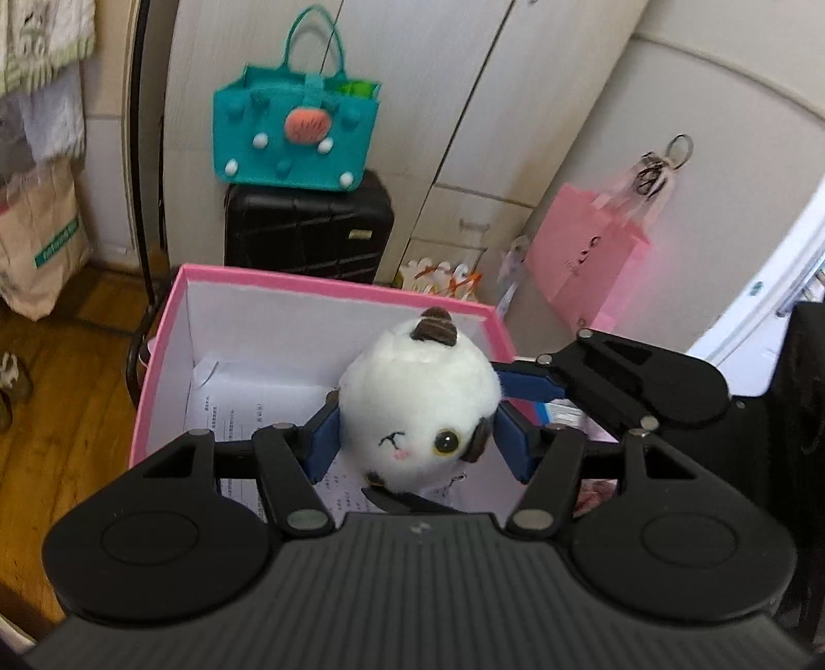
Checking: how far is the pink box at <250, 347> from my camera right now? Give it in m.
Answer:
Approx. 0.244 m
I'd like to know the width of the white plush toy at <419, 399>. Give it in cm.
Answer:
Approx. 6.7 cm
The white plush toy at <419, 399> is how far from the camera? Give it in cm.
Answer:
Approx. 12.9 cm
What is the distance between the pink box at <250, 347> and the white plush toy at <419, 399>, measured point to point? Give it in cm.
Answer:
Approx. 16.2 cm
